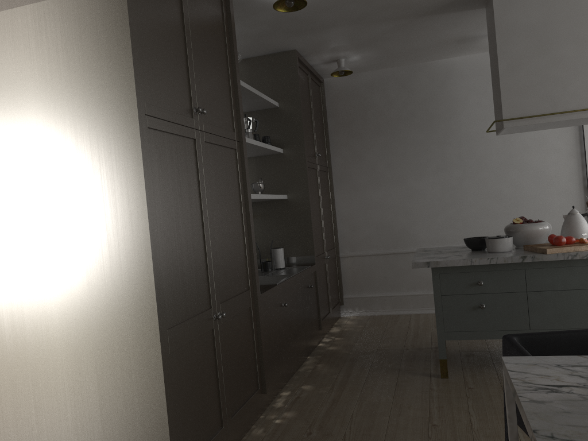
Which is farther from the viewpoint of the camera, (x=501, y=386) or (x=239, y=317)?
(x=501, y=386)

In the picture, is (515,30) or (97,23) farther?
(515,30)

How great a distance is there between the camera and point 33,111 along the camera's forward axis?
1.89 meters

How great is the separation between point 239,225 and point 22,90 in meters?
1.18

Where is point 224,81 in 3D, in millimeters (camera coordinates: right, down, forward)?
(-359, -723, 2644)

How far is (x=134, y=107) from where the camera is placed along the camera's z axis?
177cm

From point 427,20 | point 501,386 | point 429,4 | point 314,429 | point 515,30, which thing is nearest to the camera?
point 314,429

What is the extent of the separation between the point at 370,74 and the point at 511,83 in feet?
6.49

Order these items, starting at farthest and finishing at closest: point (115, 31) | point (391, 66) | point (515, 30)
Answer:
1. point (391, 66)
2. point (515, 30)
3. point (115, 31)

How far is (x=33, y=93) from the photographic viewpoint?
6.19 ft

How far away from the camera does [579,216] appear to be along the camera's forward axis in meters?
3.15

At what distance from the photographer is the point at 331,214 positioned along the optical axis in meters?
5.01

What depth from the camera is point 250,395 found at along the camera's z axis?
2.62m

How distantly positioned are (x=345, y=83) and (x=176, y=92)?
3164 millimetres

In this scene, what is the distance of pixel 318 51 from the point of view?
4.19 meters

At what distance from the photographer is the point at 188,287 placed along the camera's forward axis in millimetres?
2079

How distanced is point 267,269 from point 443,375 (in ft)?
4.77

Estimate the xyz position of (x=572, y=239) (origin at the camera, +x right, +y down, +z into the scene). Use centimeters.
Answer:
(158, 11, 289)

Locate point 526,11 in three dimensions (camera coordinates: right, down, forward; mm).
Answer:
(1422, -1278, 3109)

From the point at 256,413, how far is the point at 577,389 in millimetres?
1801

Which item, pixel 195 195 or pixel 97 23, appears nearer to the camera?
pixel 97 23

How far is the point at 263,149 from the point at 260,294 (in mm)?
1326

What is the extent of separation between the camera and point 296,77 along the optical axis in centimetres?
407
